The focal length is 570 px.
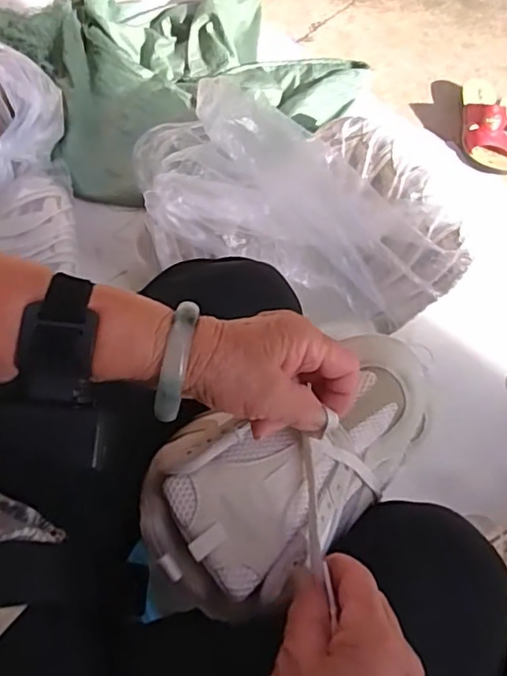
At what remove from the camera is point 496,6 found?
1.27 meters

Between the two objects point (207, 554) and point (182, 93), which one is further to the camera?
point (182, 93)

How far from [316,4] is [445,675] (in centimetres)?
133.2

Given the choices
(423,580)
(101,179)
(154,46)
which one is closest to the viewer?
(423,580)

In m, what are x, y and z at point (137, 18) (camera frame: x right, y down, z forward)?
(-0.259, -0.712, 1.172)

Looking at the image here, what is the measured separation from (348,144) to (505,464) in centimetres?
53.3

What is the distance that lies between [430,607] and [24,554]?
26.3 centimetres

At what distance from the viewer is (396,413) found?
1.313 feet

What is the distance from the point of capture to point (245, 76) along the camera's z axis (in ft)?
3.53

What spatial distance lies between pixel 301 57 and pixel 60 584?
1128mm

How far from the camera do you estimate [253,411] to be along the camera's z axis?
314 mm

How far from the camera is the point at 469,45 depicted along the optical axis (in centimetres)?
120.0

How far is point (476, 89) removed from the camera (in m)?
1.10

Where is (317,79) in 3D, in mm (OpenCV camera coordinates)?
(130, -527, 1089)

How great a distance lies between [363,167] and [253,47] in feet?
1.72

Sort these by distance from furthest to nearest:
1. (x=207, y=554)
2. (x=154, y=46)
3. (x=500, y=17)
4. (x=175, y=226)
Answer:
(x=500, y=17), (x=154, y=46), (x=175, y=226), (x=207, y=554)

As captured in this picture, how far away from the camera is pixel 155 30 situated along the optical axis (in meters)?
1.16

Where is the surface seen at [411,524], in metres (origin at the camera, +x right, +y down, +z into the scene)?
(0.112, 0.129, 0.428)

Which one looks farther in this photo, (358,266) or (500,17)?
(500,17)

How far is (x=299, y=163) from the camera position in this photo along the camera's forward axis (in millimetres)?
838

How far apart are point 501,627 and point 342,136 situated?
72.1cm

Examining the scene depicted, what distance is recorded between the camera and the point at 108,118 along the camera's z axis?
105.2 centimetres

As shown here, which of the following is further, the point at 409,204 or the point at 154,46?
the point at 154,46
